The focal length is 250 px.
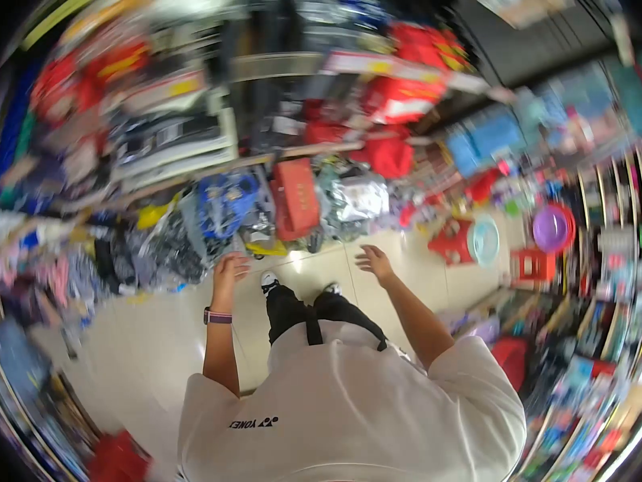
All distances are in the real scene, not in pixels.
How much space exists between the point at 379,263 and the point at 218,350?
1.447 ft

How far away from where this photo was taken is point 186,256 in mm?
924

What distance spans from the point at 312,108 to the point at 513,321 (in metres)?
1.956

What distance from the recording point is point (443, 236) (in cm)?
173.1

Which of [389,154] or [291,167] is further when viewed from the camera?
[291,167]

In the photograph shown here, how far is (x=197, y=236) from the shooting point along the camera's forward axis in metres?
0.907

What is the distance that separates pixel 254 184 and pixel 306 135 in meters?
0.319

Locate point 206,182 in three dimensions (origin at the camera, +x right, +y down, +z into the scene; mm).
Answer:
(-444, -229, 867)

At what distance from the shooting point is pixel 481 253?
4.667ft

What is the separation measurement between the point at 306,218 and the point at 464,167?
606mm

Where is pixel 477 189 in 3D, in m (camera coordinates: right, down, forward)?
(0.884, -0.294, 1.174)

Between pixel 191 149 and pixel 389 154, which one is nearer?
pixel 191 149

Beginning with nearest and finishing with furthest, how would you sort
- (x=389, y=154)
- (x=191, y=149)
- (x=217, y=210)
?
(x=191, y=149) < (x=389, y=154) < (x=217, y=210)

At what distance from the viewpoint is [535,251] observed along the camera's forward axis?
2.258 m

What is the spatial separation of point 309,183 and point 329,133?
27.5 cm

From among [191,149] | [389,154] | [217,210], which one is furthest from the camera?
[217,210]

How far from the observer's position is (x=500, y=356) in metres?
0.968

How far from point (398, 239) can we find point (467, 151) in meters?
1.115

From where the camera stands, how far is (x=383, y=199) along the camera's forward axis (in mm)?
1076

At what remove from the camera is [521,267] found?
2.130m

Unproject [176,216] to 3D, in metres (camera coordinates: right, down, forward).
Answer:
(-0.611, -0.106, 0.913)

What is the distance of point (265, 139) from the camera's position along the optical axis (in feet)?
2.576

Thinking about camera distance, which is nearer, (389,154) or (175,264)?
(389,154)
